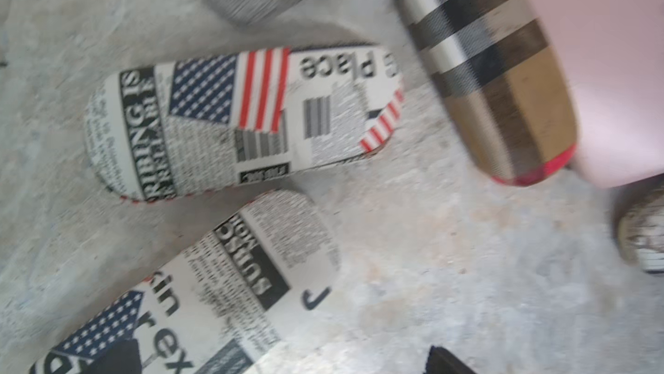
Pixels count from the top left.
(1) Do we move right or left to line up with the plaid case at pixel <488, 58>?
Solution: right
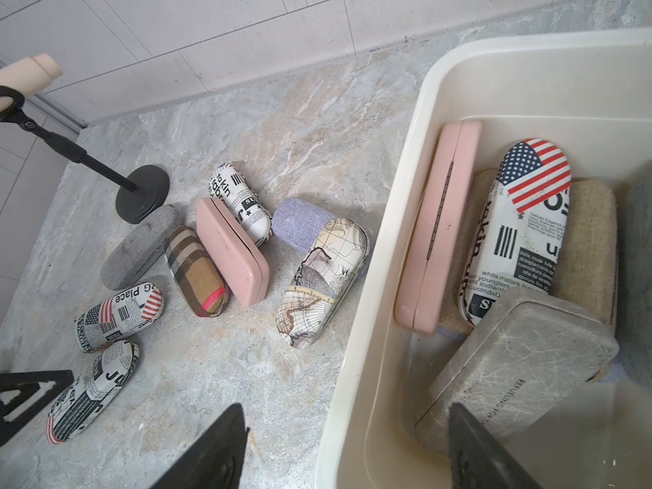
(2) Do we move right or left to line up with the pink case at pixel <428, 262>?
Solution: right
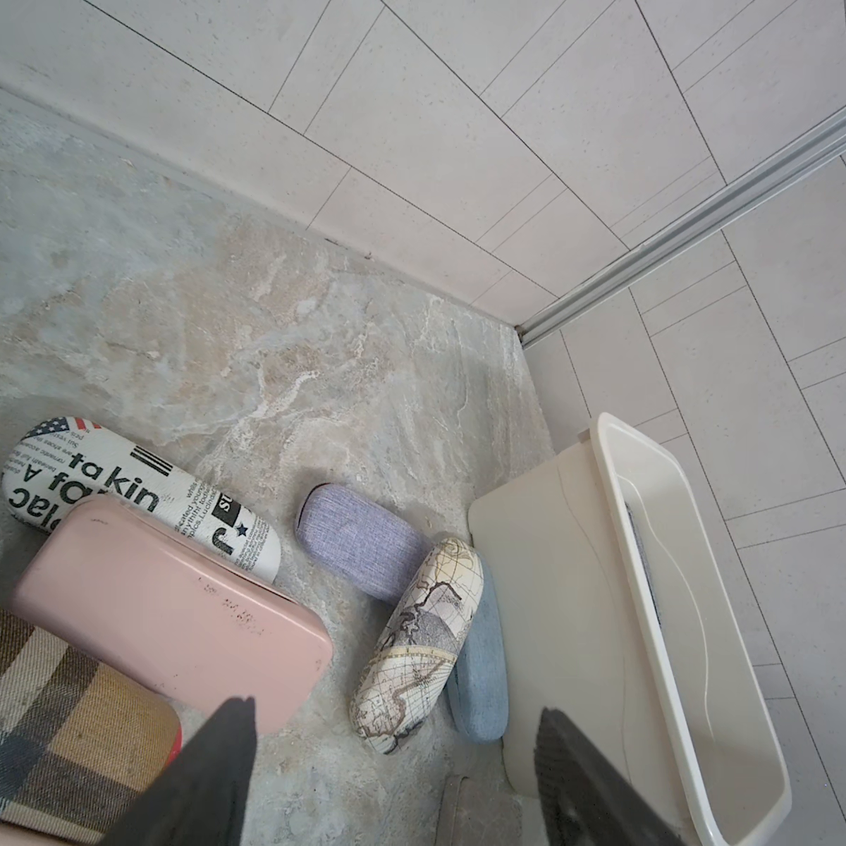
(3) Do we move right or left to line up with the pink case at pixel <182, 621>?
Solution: left
